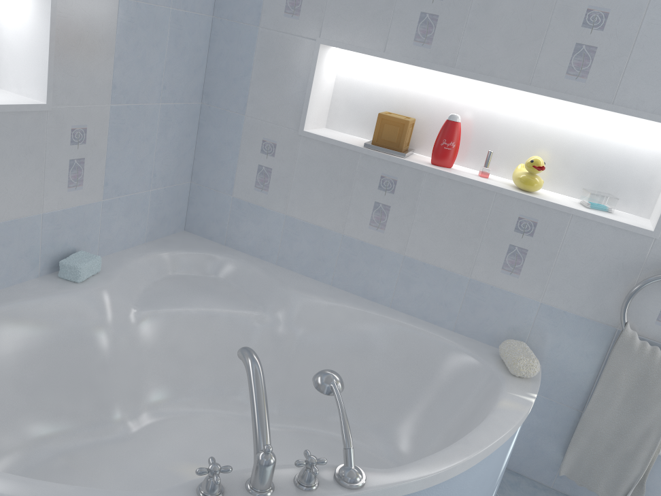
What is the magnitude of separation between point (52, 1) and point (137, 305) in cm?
98

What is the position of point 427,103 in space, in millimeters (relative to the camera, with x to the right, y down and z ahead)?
(363, -543, 2265)

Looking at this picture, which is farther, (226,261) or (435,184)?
(226,261)

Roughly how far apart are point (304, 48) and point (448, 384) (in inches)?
51.7

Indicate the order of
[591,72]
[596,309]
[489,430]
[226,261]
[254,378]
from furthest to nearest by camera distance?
1. [226,261]
2. [596,309]
3. [591,72]
4. [489,430]
5. [254,378]

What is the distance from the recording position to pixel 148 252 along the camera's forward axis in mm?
2325

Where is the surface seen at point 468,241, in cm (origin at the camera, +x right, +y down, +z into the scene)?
(49, -2, 212)

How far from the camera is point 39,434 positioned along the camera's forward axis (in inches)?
71.4

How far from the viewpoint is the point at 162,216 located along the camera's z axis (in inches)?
96.3

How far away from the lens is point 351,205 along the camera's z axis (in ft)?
7.47

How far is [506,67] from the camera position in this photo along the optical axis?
6.39 ft

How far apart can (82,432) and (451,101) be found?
1695 mm

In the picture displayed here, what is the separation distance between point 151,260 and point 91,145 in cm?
52

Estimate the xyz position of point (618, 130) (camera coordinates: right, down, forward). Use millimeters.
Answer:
(967, -393, 2026)

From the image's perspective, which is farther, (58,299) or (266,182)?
(266,182)

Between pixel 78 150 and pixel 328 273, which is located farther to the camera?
pixel 328 273

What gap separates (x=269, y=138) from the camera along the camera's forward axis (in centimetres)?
235

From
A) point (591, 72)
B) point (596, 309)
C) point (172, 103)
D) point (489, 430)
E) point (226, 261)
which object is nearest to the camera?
point (489, 430)

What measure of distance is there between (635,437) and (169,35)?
209cm

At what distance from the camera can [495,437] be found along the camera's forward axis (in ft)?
5.38

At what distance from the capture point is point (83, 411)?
191 cm

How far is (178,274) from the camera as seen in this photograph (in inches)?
94.2

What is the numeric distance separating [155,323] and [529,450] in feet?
4.68
